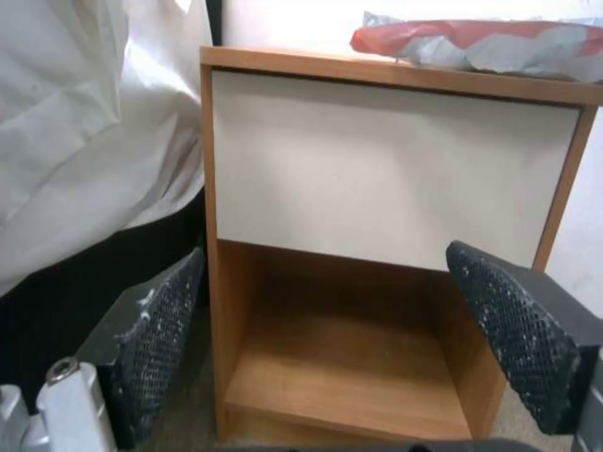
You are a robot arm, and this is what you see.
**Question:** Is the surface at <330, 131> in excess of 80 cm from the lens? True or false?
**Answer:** false

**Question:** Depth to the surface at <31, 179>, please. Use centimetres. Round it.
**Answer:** 17 cm

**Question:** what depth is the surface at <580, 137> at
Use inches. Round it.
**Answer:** 12 in

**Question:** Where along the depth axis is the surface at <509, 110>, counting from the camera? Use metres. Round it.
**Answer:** 0.30 m

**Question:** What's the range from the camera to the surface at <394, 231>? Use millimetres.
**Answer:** 357 mm

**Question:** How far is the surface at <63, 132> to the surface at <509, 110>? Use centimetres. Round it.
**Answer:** 37 cm

